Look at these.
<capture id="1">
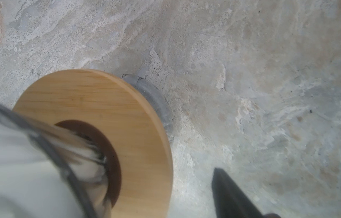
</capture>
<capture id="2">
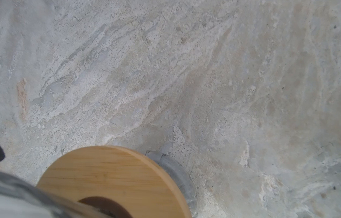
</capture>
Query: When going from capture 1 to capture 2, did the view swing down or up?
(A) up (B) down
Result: A
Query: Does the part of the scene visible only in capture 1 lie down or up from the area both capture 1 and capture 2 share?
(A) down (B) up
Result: A
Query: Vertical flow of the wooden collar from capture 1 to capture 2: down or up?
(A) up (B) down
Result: B
